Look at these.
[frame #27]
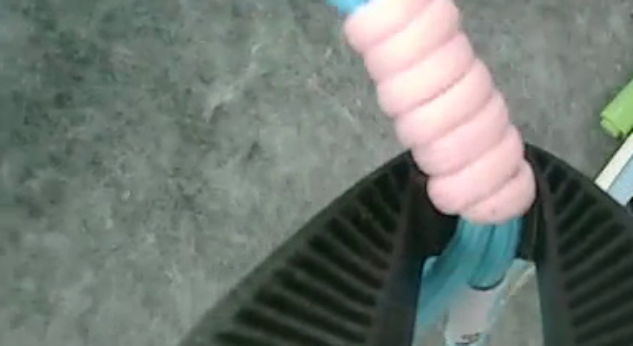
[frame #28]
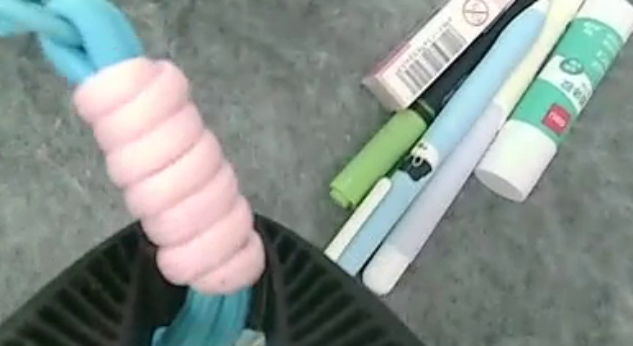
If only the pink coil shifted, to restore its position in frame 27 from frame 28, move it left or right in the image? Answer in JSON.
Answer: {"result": "right"}
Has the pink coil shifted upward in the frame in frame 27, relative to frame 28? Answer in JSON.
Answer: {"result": "yes"}
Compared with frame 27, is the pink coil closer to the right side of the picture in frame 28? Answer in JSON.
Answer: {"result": "no"}
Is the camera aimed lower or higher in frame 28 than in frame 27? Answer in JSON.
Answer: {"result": "higher"}
